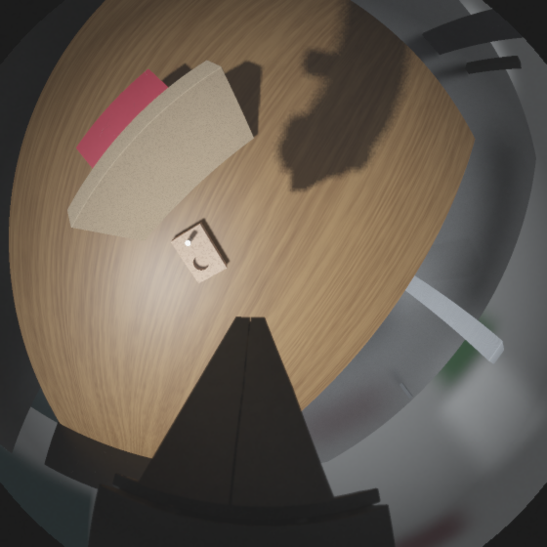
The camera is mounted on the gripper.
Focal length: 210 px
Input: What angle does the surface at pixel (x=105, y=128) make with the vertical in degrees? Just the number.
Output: 90
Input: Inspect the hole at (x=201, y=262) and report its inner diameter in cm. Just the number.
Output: 1.9
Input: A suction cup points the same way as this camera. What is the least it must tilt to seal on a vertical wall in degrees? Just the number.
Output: 63
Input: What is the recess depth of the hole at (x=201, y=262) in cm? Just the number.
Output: 0.6
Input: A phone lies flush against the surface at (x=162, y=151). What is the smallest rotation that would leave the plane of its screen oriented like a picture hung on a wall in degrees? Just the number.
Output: 33
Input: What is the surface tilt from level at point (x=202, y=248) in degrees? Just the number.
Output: 0
